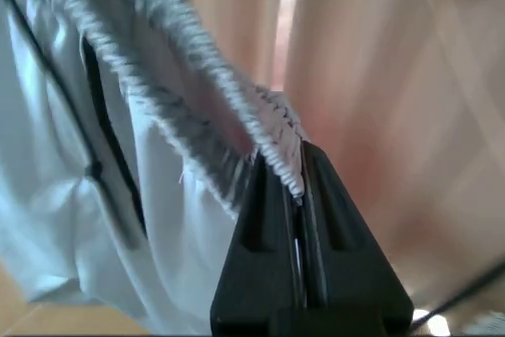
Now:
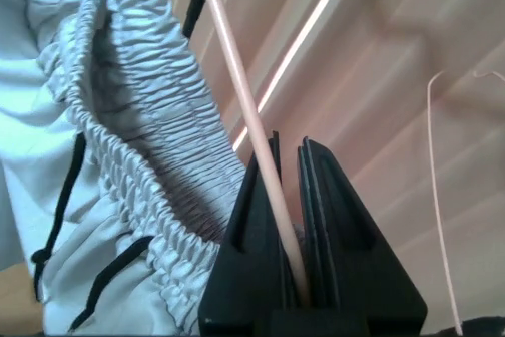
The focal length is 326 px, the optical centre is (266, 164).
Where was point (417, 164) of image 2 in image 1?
[458, 68]
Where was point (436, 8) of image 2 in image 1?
out of view
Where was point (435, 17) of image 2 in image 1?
out of view
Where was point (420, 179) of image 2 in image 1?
[467, 81]
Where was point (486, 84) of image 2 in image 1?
out of view
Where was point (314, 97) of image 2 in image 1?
[325, 45]
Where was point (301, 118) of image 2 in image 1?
[321, 72]
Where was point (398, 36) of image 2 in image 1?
out of view
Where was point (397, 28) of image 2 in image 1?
out of view
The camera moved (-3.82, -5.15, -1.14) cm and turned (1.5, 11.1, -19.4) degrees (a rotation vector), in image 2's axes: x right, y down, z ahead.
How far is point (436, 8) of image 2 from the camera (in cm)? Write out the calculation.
In image 1: out of view, so can't triangulate
Estimated depth ~ 49.5 cm
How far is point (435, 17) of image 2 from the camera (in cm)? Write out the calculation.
In image 1: out of view, so can't triangulate
Estimated depth ~ 50.0 cm
